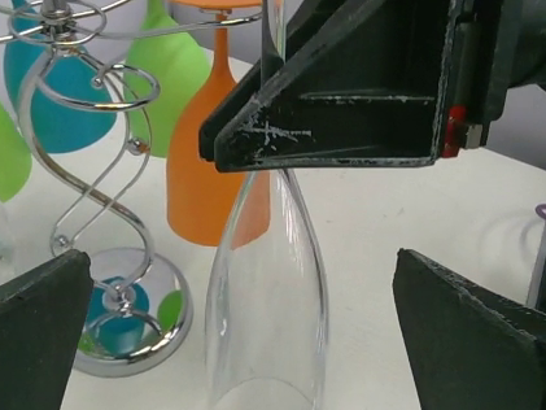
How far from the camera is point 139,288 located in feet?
1.721

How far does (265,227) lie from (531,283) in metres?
0.506

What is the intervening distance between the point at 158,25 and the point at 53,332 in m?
0.322

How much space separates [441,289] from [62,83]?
1.143 ft

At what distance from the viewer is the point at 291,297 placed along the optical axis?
209 mm

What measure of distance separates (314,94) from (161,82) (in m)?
0.245

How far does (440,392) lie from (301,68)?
4.22 inches

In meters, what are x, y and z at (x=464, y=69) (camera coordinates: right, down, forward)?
(0.068, -0.048, 0.184)

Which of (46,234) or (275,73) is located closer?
(275,73)

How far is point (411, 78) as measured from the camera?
0.189 meters

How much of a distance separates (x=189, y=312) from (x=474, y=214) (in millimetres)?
387

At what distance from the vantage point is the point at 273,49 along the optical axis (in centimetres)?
18.0

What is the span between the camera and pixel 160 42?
1.273 feet

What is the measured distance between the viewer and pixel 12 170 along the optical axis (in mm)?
389

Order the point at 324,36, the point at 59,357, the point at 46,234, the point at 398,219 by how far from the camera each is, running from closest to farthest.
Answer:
1. the point at 59,357
2. the point at 324,36
3. the point at 46,234
4. the point at 398,219

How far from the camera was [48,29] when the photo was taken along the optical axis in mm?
294

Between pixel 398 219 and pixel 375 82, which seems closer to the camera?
pixel 375 82

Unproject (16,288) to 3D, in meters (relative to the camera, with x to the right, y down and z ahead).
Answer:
(-0.055, 0.018, 0.106)

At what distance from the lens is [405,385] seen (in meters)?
0.498

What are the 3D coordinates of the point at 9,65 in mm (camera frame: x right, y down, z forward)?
(-206, -109, 384)

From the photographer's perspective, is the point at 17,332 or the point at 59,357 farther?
the point at 59,357

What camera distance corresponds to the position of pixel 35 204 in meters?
0.615

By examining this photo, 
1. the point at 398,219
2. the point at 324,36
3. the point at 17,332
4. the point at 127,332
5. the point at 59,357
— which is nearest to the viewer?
the point at 17,332
